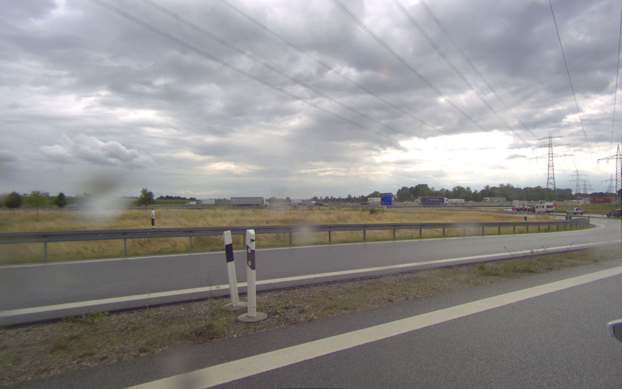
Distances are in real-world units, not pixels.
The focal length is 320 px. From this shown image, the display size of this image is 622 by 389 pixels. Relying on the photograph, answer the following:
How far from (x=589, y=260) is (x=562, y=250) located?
9.67 ft

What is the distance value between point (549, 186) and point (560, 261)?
80.2 metres

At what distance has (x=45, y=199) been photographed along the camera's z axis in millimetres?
67661

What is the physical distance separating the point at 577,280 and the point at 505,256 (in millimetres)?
3255

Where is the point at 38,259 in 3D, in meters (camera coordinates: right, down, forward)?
(-7.77, 1.70, 9.01)

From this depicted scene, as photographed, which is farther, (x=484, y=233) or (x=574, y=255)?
(x=484, y=233)

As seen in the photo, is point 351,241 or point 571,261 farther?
point 351,241

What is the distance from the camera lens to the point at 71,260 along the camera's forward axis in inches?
338

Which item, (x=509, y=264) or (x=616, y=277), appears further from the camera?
(x=509, y=264)

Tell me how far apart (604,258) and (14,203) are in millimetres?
108240

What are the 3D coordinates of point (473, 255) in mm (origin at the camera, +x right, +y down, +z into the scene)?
(4666, 1641, 9315)

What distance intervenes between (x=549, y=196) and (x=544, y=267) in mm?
81507

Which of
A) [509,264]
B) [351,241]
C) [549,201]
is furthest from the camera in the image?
[549,201]

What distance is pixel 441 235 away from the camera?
54.9ft

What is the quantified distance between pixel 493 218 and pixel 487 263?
1507cm

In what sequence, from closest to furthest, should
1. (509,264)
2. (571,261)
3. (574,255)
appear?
(509,264) → (571,261) → (574,255)

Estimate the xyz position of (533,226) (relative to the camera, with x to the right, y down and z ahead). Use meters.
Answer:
(17.81, 2.33, 25.80)

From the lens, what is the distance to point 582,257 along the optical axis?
860 centimetres

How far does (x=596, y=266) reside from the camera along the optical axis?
7.07 meters

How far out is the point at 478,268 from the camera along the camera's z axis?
7.19 m

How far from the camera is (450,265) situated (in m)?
7.89

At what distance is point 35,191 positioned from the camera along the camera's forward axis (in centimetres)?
6595

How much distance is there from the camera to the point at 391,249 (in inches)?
416
